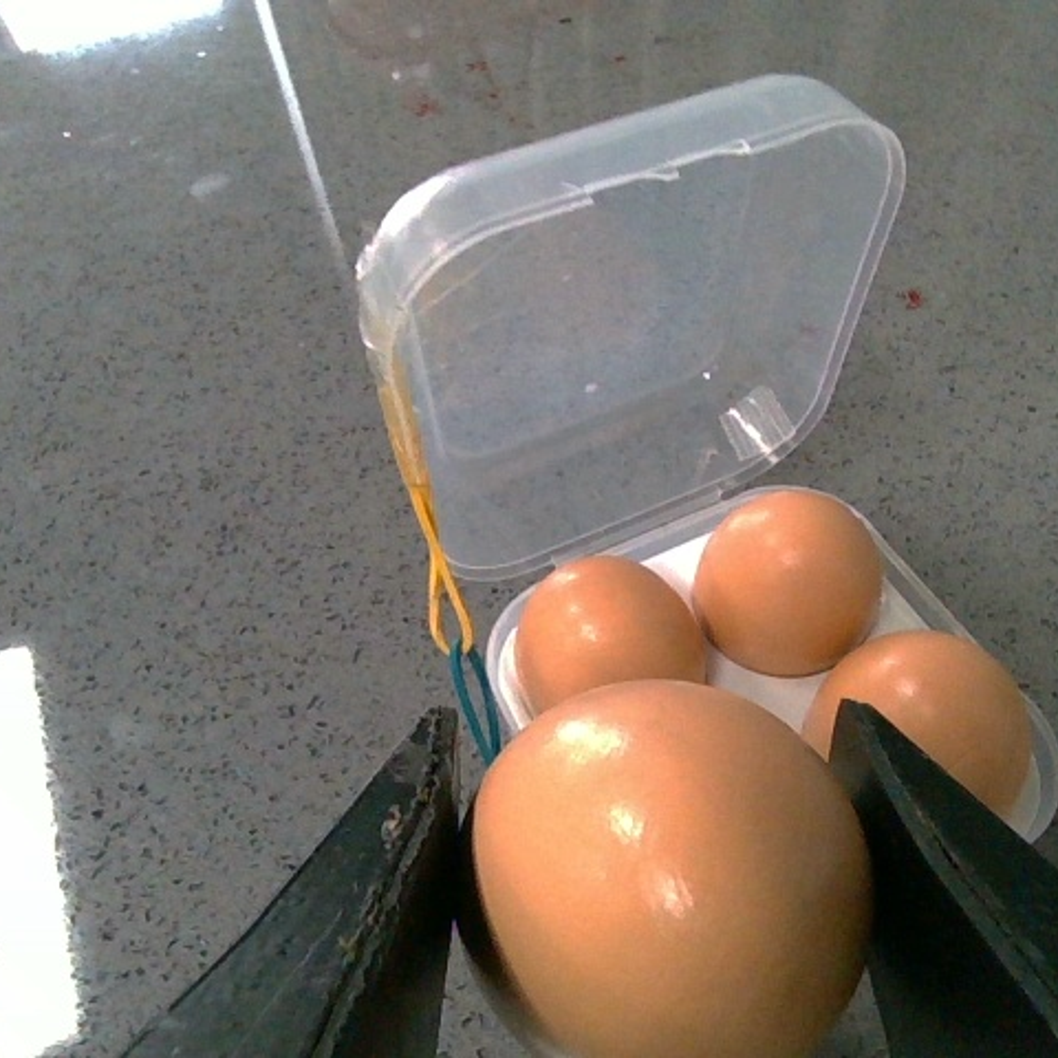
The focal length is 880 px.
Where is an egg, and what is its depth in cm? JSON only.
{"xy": [673, 902], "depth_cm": 7.3}
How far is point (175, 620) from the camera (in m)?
0.262
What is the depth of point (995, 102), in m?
0.431
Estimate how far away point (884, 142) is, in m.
0.158
